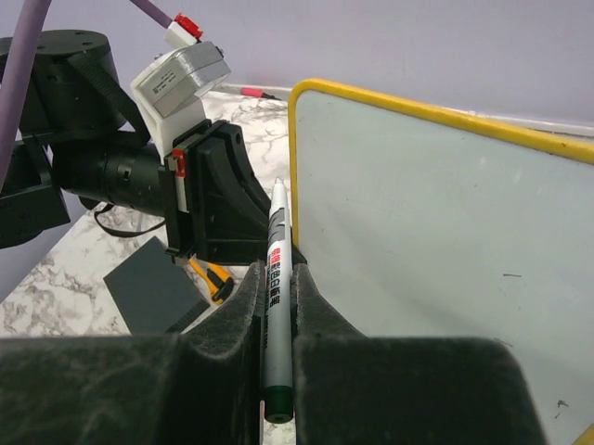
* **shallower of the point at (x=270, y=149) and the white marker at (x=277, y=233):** white marker at (x=277, y=233)
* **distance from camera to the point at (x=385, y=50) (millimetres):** 559
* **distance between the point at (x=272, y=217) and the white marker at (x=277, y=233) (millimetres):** 14
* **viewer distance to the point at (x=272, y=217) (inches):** 7
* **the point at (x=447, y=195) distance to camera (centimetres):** 18
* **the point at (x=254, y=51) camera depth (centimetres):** 71
